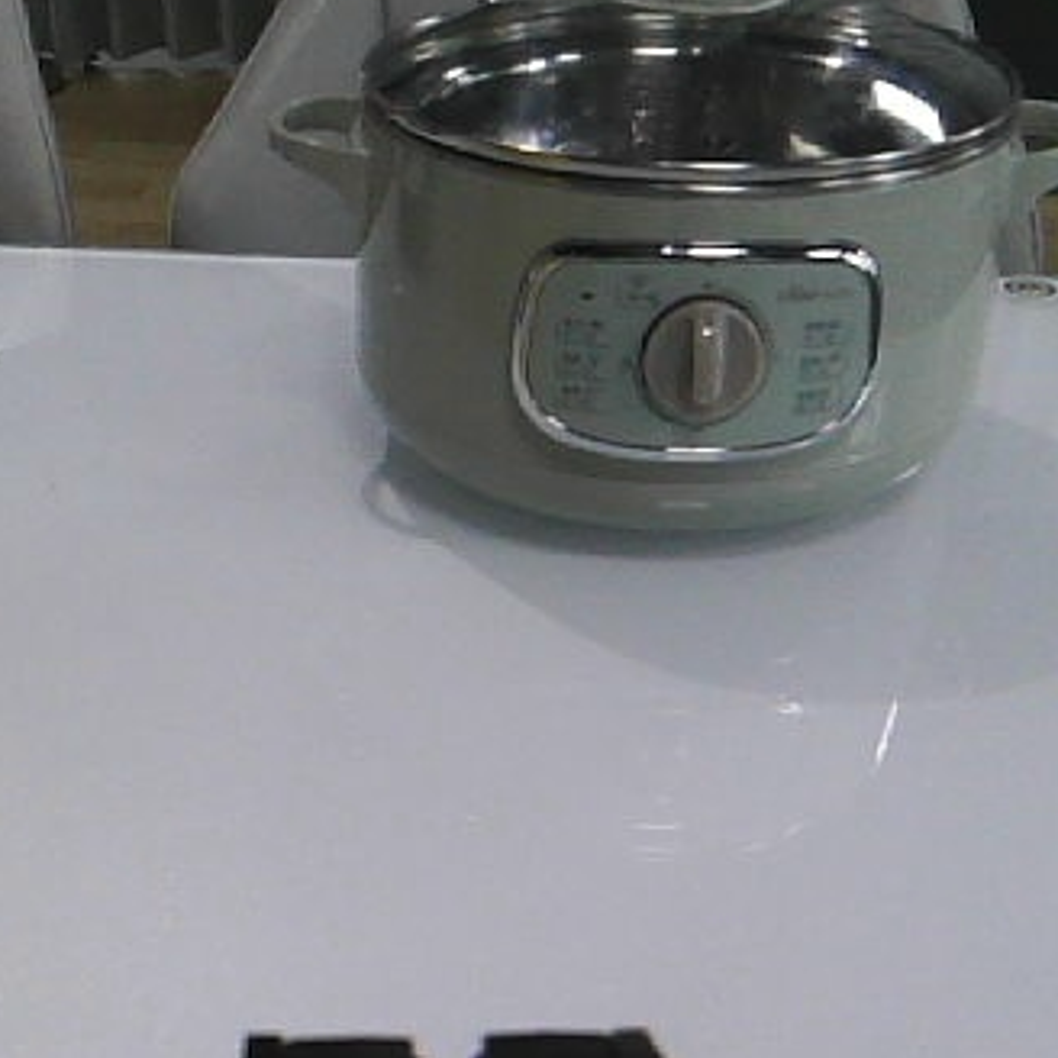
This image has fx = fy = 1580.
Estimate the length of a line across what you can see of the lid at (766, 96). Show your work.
True size ≈ 23.1 cm
Edges: (365, 79), (1013, 107)
Apparent size = √((1013 - 365)² + (107 - 79)²) = 649 px
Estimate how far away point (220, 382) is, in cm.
70.7
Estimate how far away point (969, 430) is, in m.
0.669
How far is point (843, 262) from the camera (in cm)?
50.9
